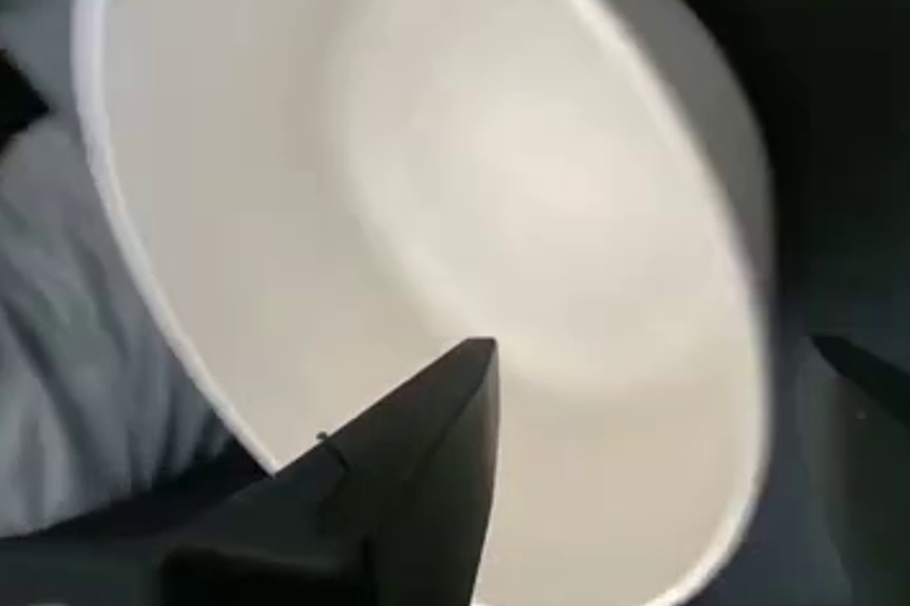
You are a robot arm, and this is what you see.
Distance from the claw tips to the beige bowl at 425,183 is estimated at 14 centimetres.
